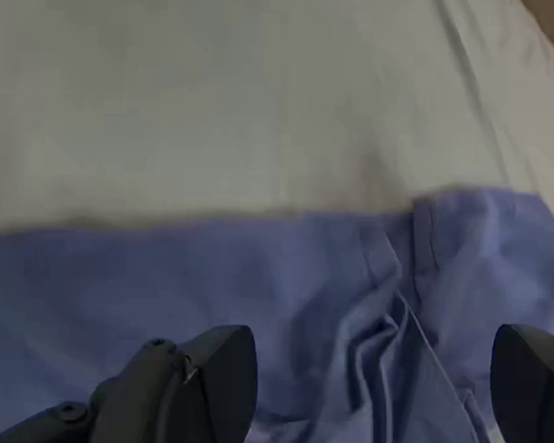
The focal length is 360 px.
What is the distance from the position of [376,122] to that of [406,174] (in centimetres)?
4.9

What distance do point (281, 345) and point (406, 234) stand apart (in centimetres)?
11.1

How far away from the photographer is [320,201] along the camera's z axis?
0.753 feet

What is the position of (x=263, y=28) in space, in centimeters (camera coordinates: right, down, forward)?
(-1.8, -15.5, 27.1)

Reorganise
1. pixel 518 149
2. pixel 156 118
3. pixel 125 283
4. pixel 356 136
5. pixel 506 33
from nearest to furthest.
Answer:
pixel 125 283 < pixel 156 118 < pixel 356 136 < pixel 518 149 < pixel 506 33

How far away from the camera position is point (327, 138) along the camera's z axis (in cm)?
25.0

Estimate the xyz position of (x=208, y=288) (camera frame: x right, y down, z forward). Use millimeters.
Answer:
(-35, 34, 185)

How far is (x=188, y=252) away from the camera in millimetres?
188

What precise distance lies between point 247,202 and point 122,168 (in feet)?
0.248

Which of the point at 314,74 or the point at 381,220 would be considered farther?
the point at 314,74

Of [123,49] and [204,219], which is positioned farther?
[123,49]

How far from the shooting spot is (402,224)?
0.235 m

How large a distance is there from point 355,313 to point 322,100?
6.19 inches

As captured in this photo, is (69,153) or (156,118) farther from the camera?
(156,118)

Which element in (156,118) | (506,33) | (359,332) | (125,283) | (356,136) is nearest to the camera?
(125,283)

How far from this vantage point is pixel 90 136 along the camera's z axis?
0.199 meters

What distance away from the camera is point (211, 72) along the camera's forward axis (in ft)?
0.789

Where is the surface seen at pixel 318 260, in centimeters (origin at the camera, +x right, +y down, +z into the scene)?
(2.3, 2.2, 20.6)

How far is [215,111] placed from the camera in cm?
23.0

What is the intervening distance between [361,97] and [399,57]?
0.276 ft

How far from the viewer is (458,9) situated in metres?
0.408

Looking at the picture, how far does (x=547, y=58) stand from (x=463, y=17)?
9.31 inches

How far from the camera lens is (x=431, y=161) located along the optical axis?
0.273 m
